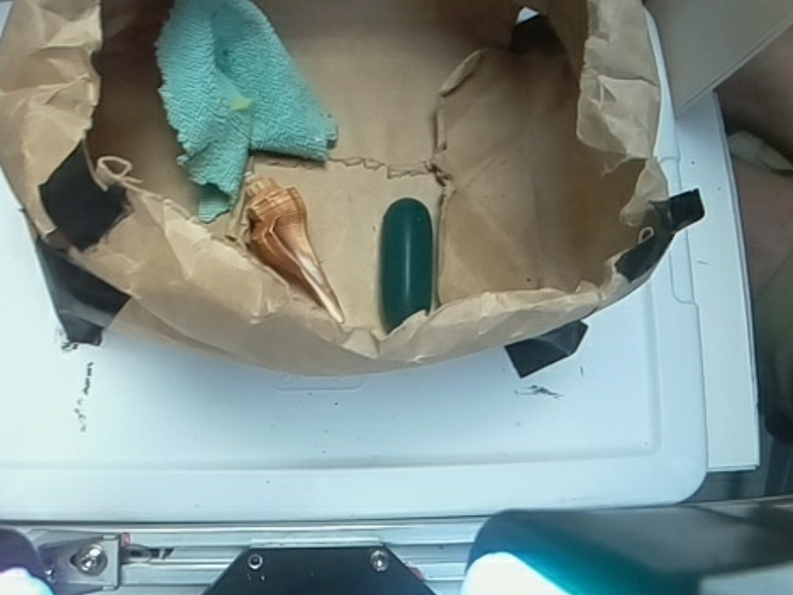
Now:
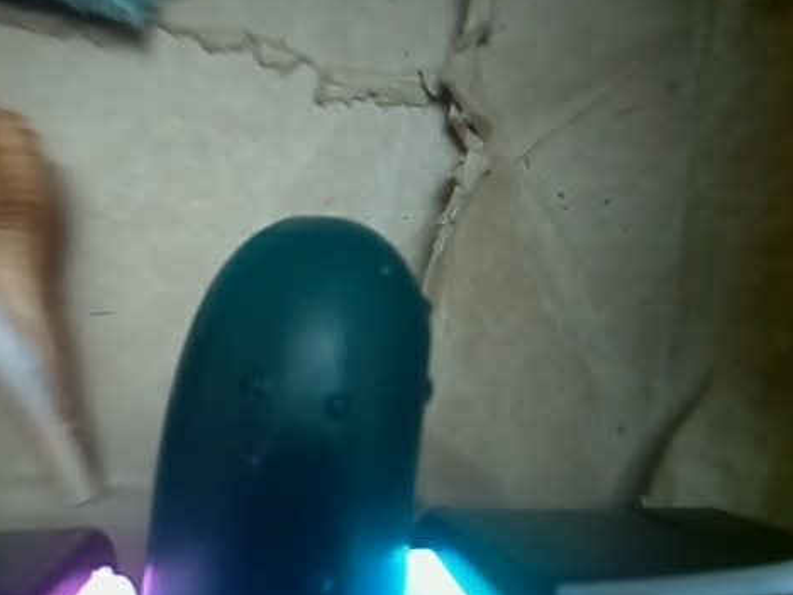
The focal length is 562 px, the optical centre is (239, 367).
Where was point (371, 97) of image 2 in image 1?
[408, 173]
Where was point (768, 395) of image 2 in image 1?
[576, 249]
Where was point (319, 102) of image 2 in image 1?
[389, 177]
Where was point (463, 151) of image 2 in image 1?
[444, 185]
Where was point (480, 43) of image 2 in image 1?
[443, 149]
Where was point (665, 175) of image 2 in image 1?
[523, 182]
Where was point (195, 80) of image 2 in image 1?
[344, 176]
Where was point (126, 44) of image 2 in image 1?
[318, 167]
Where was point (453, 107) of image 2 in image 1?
[438, 172]
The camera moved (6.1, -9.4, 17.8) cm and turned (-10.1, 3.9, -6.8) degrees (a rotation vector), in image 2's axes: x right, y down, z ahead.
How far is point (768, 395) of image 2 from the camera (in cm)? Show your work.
Match in image 1: (576, 249)
Lens distortion: too large to triangulate
Depth ≈ 9.6 cm
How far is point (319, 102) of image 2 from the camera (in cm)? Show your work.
Match in image 1: (389, 177)
Lens distortion: small
With the camera's turn undone = (389, 177) rotated by (10.1, -3.9, 6.8) degrees = (387, 82)
Disparity in x = 387 - 319 = 68 px
Pixels from centre = 387 - 239 = 148 px
Depth = (focal length · move right - pixels from centre · move ahead) / disparity = (562 · 6.1 - 148 · 17.8) / 68 = (3428.2 - 2634.4) / 68 = 793.8 / 68 = 11.7 cm
